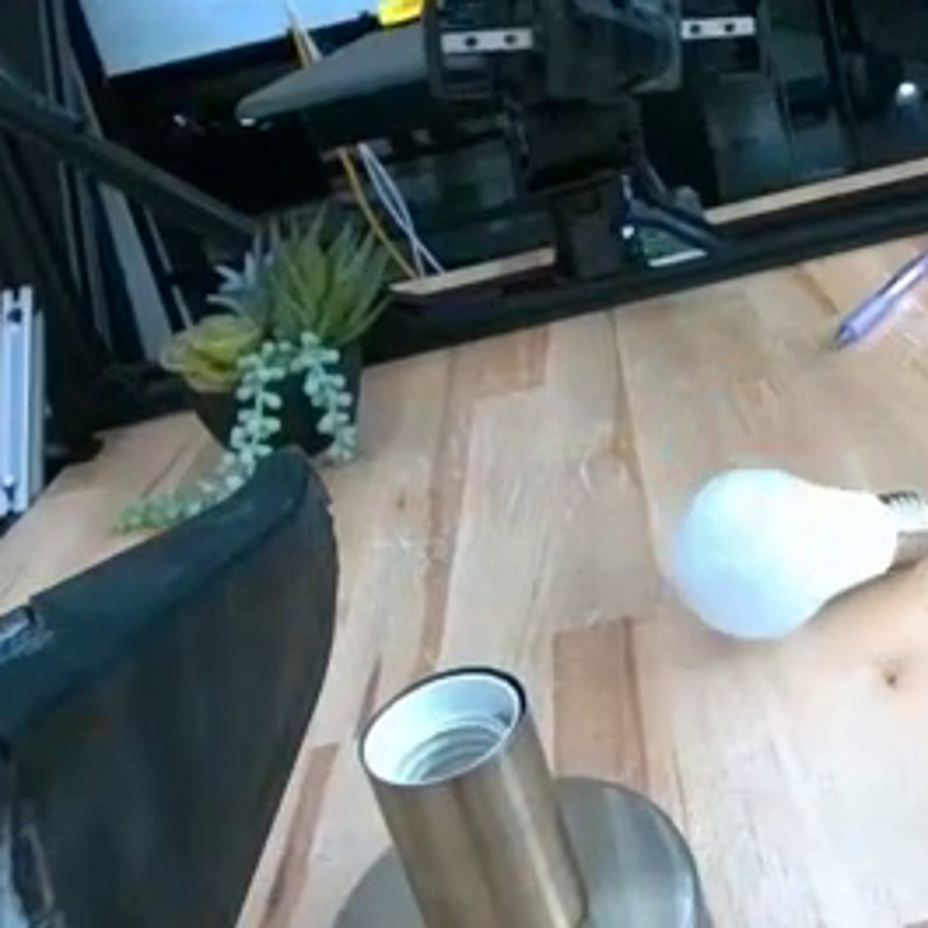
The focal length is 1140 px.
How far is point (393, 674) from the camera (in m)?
0.43
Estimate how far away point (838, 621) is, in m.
0.40
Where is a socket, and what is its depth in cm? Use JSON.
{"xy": [481, 782], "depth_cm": 23.5}
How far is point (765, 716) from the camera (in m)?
0.36
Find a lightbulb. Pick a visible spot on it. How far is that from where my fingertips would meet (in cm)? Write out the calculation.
Where the fingertips would meet: at (741, 510), depth ≈ 10.9 cm
Lightbulb: at (782, 548), depth ≈ 38.1 cm
Forward = object depth − fingertip depth = 38.1 − 10.9 = 27.2 cm
Right of the fingertips ≈ 4.0 cm
Down from the fingertips ≈ 5.9 cm
Total distance = √(forward² + right² + down²) = √(27.2² + 4.0² + 5.9²) = 28.1 cm
